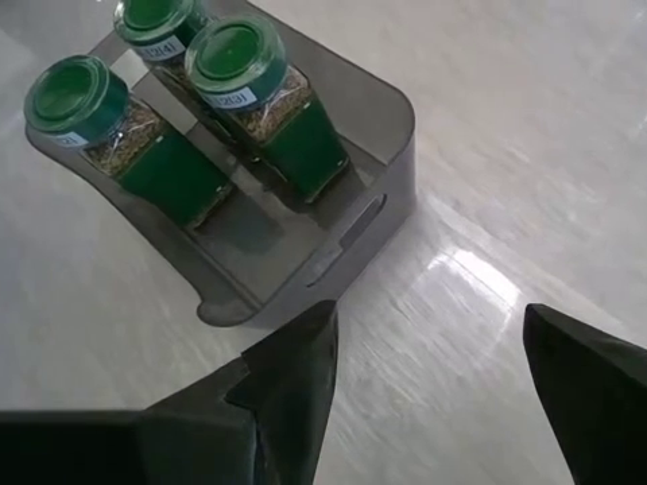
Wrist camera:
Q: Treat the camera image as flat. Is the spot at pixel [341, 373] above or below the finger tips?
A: Below.
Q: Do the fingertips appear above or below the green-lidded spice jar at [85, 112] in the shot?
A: Below.
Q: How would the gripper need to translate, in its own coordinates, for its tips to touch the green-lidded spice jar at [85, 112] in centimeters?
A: Left: 15.2 centimeters, up: 4.3 centimeters, forward: 11.3 centimeters.
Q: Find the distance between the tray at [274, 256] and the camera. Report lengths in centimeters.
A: About 28.6 centimeters.
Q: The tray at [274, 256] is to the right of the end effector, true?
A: No.
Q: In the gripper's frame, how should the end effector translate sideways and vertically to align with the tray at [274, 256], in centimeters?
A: Left: 8.6 centimeters, down: 5.2 centimeters.
